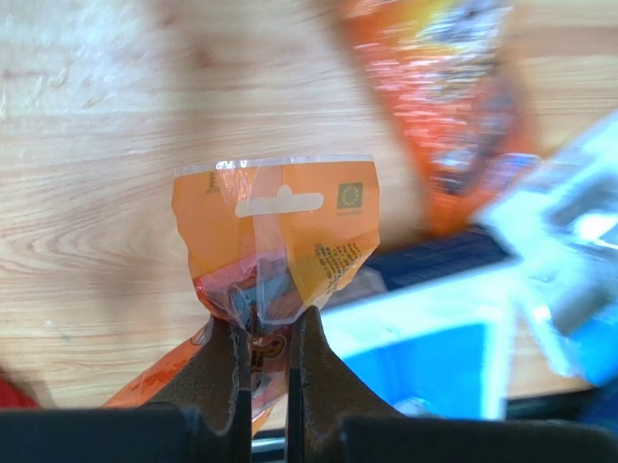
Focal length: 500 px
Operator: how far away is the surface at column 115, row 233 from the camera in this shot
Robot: 9.4 in
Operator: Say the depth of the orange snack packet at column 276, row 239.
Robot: 4.5 in
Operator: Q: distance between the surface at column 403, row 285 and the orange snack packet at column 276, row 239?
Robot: 5.9 in
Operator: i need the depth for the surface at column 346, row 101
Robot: 9.1 in
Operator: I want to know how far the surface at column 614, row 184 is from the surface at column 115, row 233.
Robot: 10.9 in
